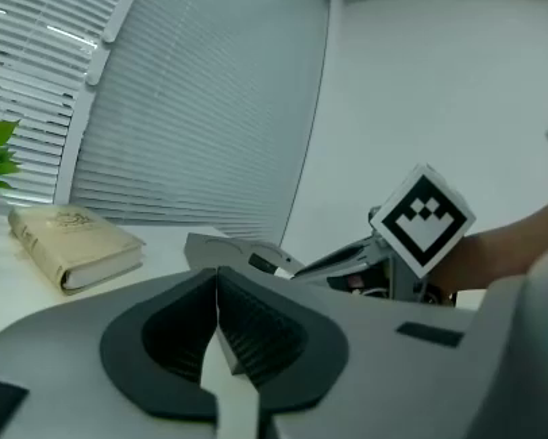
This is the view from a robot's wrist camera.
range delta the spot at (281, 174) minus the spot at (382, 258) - 817 millimeters
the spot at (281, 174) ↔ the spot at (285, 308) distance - 957 millimeters
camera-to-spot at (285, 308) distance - 78 millimeters
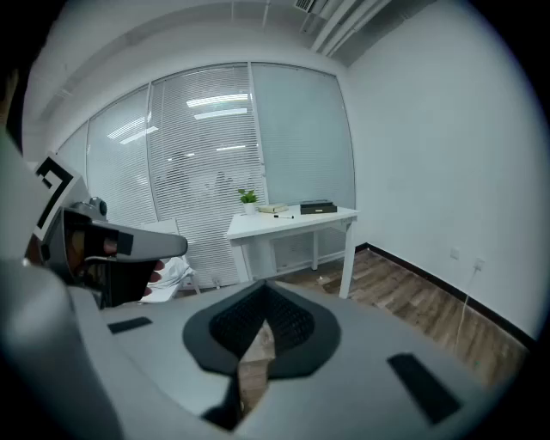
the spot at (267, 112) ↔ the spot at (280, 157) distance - 475 millimeters
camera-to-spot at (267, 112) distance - 1030 millimeters
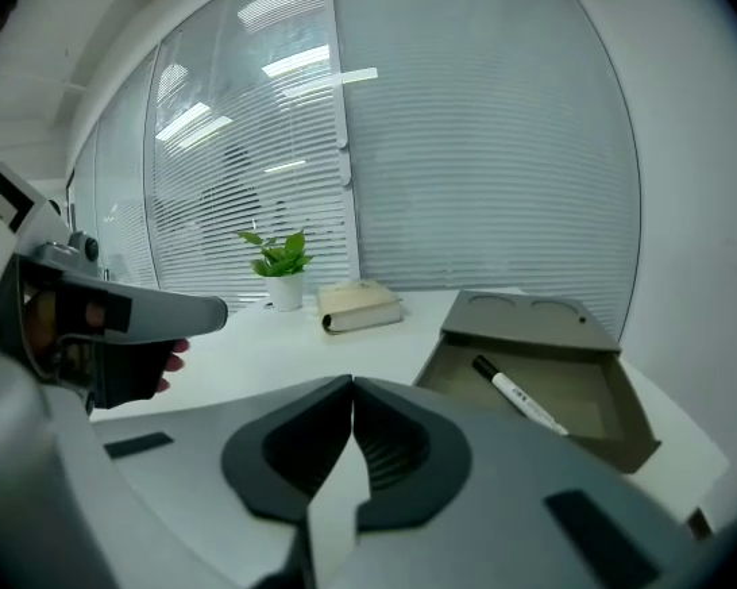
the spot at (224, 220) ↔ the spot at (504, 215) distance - 914 millimeters
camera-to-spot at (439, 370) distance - 251 millimeters
